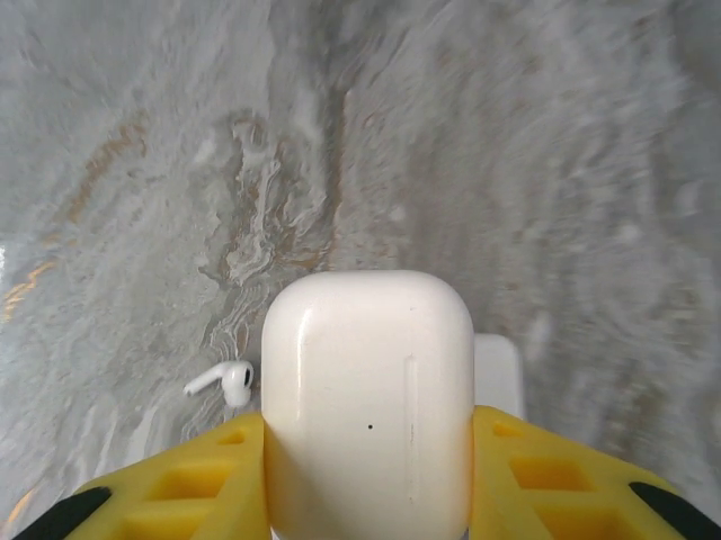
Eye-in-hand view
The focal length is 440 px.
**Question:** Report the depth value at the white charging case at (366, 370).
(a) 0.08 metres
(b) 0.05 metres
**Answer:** a

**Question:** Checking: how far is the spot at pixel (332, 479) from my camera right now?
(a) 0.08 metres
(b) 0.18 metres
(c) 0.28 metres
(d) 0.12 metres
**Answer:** a

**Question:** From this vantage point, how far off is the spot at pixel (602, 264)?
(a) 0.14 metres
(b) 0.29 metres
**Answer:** b

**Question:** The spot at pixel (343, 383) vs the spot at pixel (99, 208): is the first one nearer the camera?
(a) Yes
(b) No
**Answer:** a

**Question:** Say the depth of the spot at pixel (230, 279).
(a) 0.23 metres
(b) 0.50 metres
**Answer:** a

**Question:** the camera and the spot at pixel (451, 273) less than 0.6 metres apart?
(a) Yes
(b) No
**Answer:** a

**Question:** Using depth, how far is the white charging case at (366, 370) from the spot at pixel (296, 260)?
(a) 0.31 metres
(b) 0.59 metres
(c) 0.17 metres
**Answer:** c

